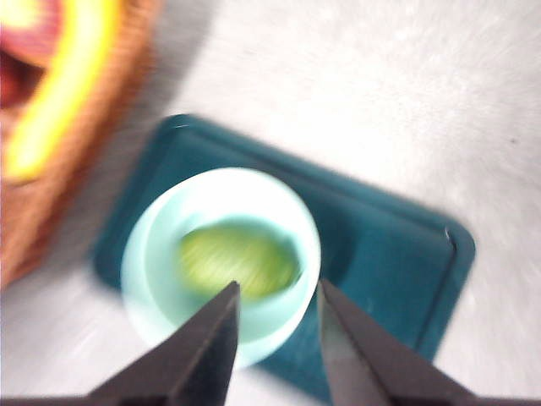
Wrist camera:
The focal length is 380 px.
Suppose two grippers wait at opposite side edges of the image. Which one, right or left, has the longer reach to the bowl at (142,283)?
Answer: right
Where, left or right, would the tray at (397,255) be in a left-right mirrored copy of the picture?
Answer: left
